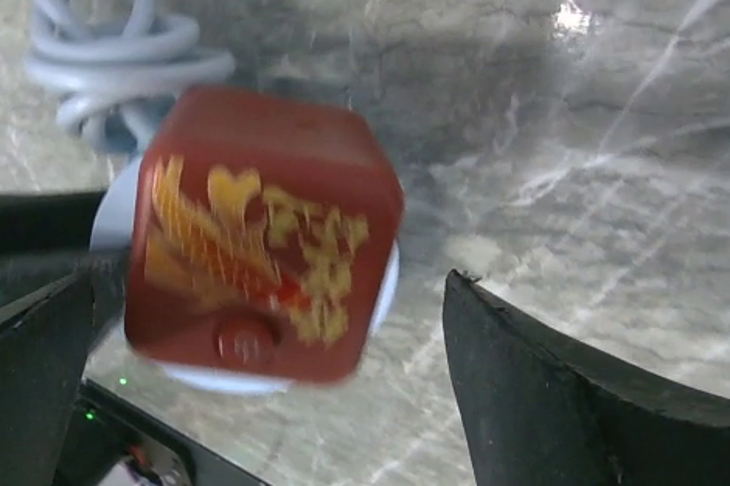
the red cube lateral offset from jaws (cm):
right by 0.1
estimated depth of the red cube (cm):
12.6
